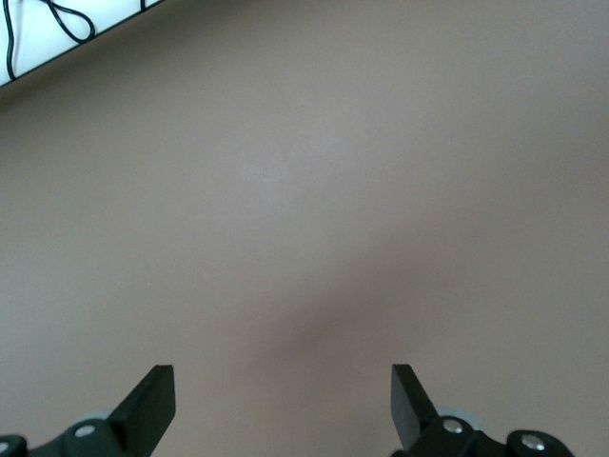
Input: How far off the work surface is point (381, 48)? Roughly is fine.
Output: ~0 inches.
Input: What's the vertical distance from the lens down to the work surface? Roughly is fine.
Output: ~21 inches.
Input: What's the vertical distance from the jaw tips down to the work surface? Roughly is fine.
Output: ~15 inches.
